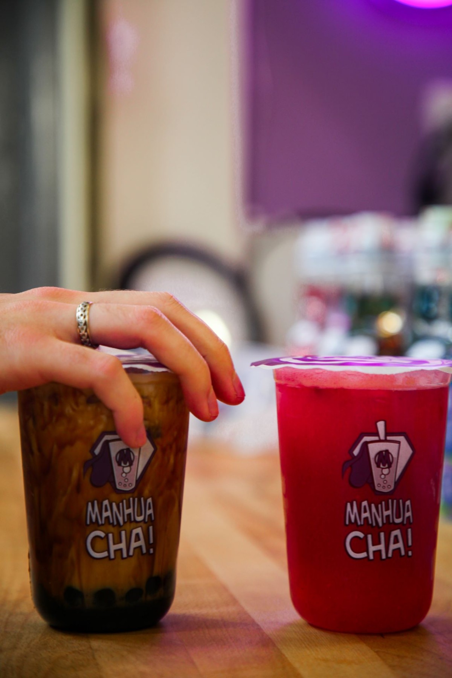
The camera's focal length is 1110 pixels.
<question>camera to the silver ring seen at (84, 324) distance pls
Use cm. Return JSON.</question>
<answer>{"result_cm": 52.7}</answer>
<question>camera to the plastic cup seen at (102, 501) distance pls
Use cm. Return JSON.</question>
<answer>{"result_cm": 52.8}</answer>
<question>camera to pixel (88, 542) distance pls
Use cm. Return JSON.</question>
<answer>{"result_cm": 53.0}</answer>
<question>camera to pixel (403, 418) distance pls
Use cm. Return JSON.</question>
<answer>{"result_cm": 53.5}</answer>
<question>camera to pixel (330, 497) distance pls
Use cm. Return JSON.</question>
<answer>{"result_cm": 54.1}</answer>
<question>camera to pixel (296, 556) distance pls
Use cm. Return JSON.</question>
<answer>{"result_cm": 56.1}</answer>
